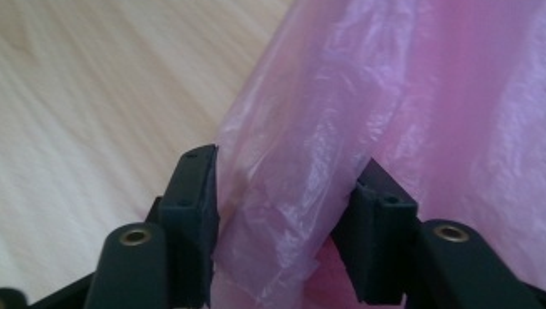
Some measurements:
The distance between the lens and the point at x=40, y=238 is 0.123 m.
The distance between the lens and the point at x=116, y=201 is 0.130 m.
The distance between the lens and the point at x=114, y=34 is 0.158 m.
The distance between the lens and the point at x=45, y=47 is 0.154 m.
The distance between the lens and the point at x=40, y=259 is 0.120 m.
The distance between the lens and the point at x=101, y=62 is 0.152 m.
